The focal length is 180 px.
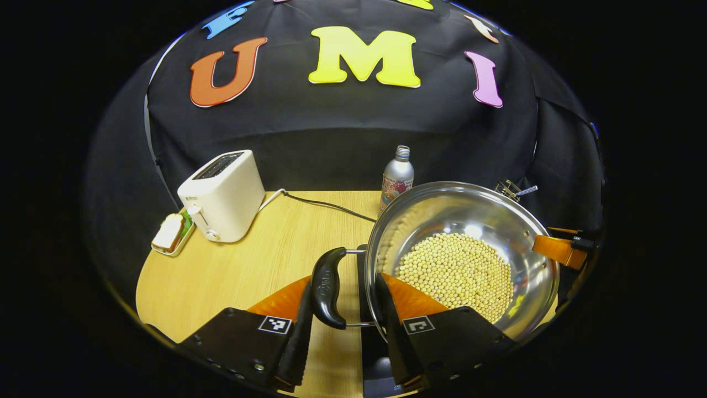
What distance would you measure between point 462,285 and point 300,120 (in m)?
0.580

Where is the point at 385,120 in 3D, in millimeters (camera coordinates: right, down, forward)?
(103, -292, 492)

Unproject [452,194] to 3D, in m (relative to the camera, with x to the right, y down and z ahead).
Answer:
(0.127, -0.012, 0.201)

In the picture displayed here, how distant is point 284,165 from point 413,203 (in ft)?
1.583

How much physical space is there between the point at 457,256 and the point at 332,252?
0.547 feet

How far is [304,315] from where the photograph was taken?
8.1 centimetres

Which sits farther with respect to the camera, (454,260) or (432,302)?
(454,260)

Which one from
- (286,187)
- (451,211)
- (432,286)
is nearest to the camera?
(432,286)

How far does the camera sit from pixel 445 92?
16.62 inches

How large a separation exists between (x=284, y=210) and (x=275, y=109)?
0.353m

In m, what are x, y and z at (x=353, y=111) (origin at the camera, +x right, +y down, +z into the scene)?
(0.002, -0.312, 0.469)

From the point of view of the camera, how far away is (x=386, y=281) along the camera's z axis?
0.123 metres

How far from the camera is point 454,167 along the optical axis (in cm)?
56.4

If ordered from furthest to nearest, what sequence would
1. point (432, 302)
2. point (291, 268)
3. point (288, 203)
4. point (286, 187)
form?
point (286, 187) > point (288, 203) > point (291, 268) > point (432, 302)

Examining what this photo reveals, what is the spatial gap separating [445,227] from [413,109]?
1.510 feet

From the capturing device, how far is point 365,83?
42.0 centimetres

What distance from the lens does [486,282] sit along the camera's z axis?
0.518 feet

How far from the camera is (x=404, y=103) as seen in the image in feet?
1.513

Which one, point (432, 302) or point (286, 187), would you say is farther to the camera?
point (286, 187)

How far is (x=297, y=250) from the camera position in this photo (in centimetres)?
31.4

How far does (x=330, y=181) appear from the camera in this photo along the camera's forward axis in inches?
23.55

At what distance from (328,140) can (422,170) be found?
345mm

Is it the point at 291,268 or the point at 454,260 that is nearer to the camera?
the point at 454,260
